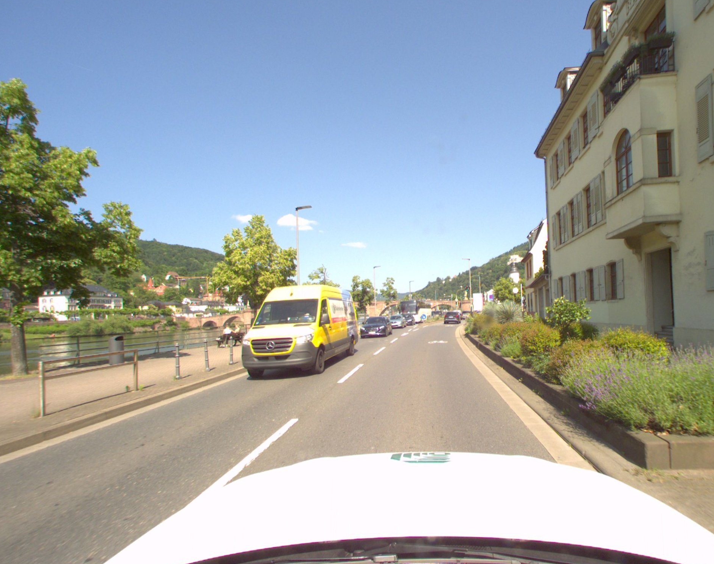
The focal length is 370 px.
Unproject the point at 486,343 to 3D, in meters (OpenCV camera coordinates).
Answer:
(4.74, 2.19, 12.67)

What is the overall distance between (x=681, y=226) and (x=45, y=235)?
60.2 ft

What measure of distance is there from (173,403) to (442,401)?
535 centimetres

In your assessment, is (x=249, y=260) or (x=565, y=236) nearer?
(x=565, y=236)

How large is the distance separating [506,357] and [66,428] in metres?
8.52

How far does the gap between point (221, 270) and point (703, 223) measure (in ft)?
77.9

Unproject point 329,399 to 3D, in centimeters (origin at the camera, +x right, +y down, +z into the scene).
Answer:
(-47, 216, 683)

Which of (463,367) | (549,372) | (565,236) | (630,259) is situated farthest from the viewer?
(565,236)

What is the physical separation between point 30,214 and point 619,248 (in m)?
19.2

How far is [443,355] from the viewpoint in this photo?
40.6 ft

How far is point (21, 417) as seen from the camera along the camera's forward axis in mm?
6779

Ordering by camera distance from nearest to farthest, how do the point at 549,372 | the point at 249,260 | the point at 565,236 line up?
1. the point at 549,372
2. the point at 565,236
3. the point at 249,260

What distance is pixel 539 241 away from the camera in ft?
114

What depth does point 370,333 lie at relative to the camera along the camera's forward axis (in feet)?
82.9

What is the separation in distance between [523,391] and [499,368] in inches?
106

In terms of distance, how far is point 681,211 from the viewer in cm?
907

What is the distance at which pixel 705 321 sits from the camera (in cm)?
808

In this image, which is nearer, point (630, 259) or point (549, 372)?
point (549, 372)

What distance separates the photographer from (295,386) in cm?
858

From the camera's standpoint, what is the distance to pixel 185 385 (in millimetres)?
9085

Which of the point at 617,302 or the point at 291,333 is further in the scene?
the point at 617,302

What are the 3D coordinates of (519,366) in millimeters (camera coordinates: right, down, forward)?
(3488, 1777, 7264)

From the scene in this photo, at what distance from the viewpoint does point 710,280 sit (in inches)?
312
